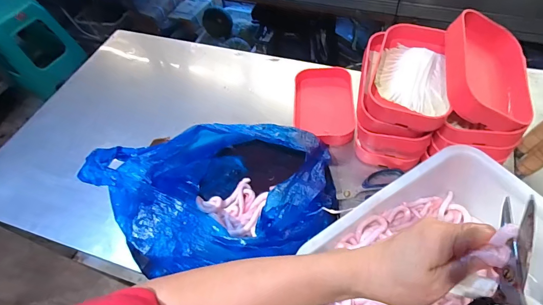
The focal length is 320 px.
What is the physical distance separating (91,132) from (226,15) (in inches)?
53.91

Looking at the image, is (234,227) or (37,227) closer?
(234,227)

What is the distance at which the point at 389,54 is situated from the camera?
53.5 centimetres

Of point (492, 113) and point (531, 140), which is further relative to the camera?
point (531, 140)

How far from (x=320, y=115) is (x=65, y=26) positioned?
7.445 ft

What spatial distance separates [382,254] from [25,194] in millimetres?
718

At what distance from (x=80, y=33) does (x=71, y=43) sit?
0.231m

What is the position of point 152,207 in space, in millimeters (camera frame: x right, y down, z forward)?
(-163, 77, 463)

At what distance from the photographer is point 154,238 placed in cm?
45.2

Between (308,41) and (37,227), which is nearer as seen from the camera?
(37,227)

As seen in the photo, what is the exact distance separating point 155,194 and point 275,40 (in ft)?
4.506

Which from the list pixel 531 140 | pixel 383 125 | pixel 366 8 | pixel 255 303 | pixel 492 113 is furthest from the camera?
pixel 366 8

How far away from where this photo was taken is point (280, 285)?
278 millimetres

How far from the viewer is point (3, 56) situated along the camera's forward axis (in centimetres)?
187.0

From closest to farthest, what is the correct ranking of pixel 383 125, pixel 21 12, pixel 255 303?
pixel 255 303 → pixel 383 125 → pixel 21 12

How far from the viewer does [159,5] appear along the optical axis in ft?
7.033

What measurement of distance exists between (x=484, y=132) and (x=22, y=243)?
164.5 cm

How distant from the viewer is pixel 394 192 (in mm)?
442

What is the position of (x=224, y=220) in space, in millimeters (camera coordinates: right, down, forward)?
(-77, 114, 547)

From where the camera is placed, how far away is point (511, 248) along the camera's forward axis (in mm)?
225

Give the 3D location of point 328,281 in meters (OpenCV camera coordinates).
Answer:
(0.049, 0.110, 0.268)

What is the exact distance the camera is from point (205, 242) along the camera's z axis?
42.3 cm

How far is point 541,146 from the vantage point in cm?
50.6
